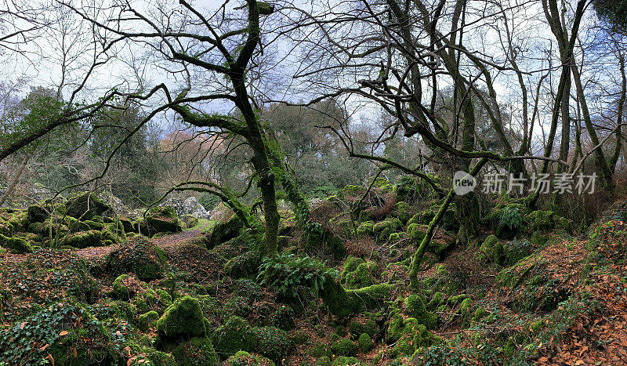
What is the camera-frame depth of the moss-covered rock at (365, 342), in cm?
564.5
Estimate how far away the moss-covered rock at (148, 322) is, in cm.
464.1
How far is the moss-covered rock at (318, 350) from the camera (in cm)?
534.0
